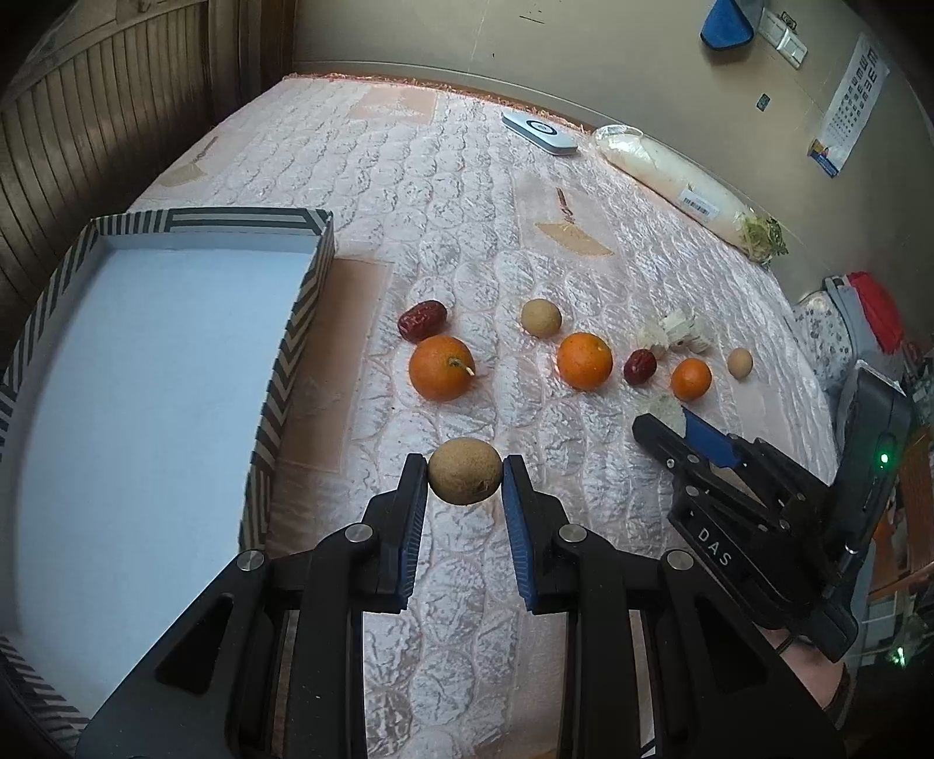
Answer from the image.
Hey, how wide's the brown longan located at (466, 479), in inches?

1.0 inches.

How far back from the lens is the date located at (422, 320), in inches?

7.6 inches.

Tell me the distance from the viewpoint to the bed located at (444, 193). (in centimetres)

27.4 centimetres.

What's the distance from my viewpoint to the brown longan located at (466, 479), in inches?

4.4 inches.

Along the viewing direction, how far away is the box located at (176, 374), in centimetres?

15.5 centimetres.

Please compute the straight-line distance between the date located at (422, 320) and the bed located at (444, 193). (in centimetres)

15.0 centimetres.

